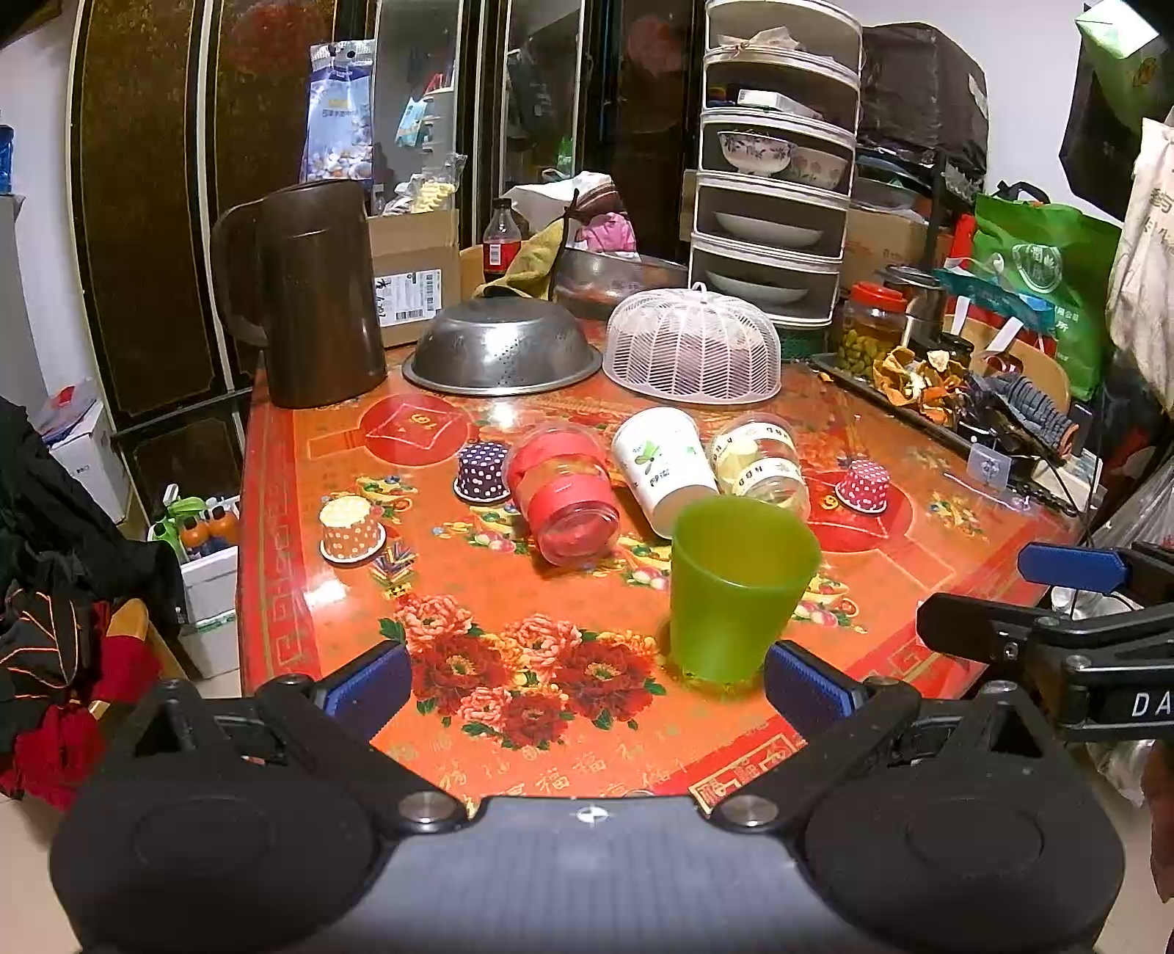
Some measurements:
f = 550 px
**Question:** Suppose the brown jug at [291, 256] is to be moved into the green plastic cup at [743, 558]'s column of the photo. Is the needed shift toward the left?
**Answer:** no

**Question:** Assuming grippers parked at each side edge of the image and the closer one picks things up, will the left gripper pick up the brown jug at [291, 256]?
**Answer:** yes

**Question:** In 'the green plastic cup at [743, 558] is ___ the camera than the brown jug at [291, 256]', which phrase, farther from or closer to, would make the sentence right?
**Answer:** closer to

**Question:** After exchanging the positions of the steel colander at [503, 346] and the green plastic cup at [743, 558], would the camera see the green plastic cup at [743, 558] as the more distant of the two?
**Answer:** yes

**Question:** If you spun the picture half a turn, which of the green plastic cup at [743, 558] or the brown jug at [291, 256] would sit lower in the frame?
**Answer:** the brown jug

**Question:** Suppose a sound pulse were emitted from the camera. Which would it hit later, the white paper cup at [658, 452] or the steel colander at [503, 346]?
**Answer:** the steel colander

